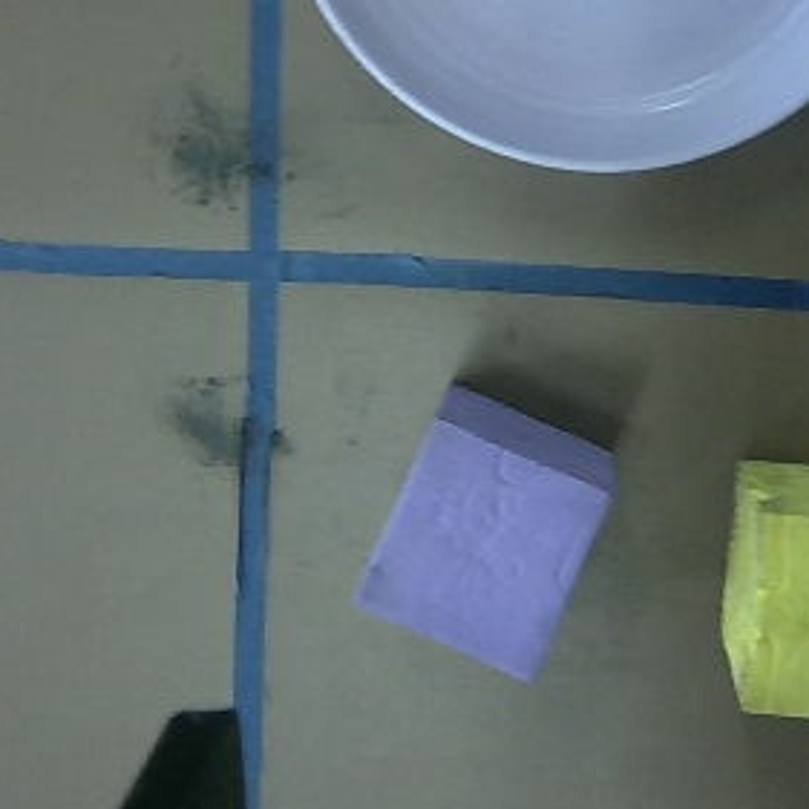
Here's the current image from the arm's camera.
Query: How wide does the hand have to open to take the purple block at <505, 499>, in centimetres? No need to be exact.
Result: That'd be about 5 cm.
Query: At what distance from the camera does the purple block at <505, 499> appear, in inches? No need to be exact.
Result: The purple block at <505, 499> sits about 14 in away.
